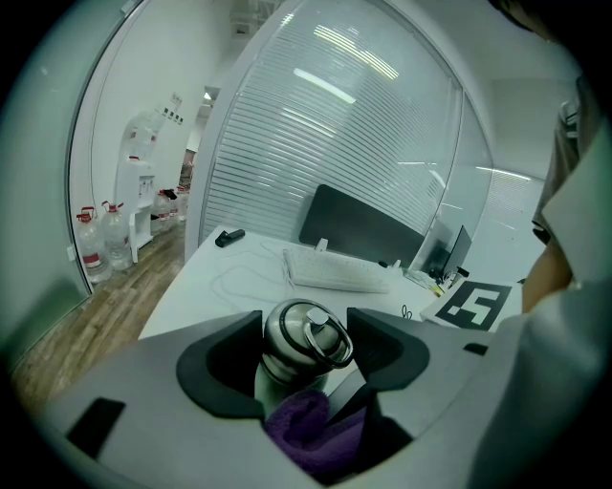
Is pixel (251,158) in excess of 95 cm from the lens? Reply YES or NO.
NO

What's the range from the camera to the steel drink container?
Roughly 8.7 cm from the viewpoint.

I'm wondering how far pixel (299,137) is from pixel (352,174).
Best guess: 26.5 cm.

